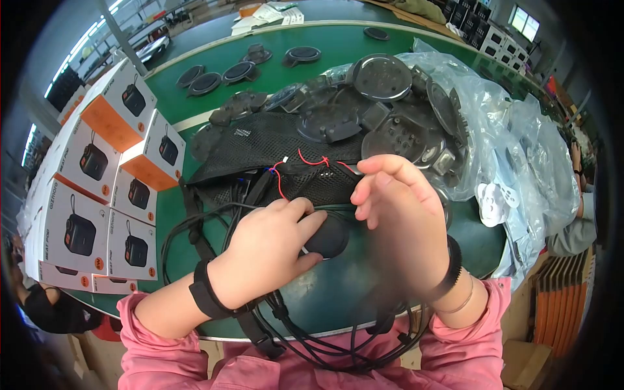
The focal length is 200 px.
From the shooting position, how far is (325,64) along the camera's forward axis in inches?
20.00

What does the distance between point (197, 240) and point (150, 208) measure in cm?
12.8

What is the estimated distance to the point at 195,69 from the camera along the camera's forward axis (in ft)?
1.421

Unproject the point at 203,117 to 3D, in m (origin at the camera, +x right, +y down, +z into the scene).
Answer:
(-0.211, -0.170, 0.356)

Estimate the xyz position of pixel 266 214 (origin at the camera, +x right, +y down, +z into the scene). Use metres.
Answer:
(-0.038, 0.015, 0.197)

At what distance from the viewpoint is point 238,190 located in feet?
0.932

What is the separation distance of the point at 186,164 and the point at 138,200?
116mm

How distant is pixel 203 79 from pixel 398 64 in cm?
45.1

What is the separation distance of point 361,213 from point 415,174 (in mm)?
61

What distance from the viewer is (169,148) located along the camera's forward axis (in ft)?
0.928

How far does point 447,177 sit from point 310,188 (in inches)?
9.19

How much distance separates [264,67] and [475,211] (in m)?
0.586

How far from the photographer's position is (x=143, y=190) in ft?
0.881

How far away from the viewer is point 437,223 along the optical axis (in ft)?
0.434

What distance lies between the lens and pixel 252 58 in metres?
0.439

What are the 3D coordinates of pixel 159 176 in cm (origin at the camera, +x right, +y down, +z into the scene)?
(-25.0, -3.8, 27.8)

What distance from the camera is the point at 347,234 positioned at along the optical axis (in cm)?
26.0

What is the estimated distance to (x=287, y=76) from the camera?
1.627 ft
